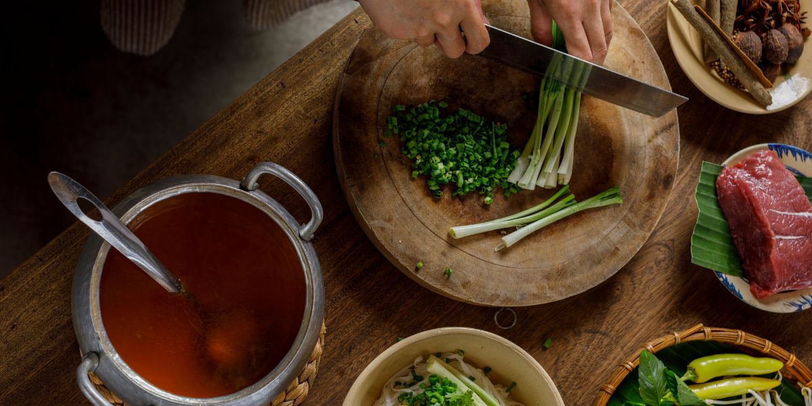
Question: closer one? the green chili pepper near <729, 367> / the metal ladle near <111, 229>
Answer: metal ladle

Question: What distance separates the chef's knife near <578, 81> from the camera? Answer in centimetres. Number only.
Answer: 91.4

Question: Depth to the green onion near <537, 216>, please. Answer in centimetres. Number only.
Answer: 91.2

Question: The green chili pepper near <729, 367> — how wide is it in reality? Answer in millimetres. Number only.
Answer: 22

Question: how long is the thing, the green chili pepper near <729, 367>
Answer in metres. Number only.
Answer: 0.102

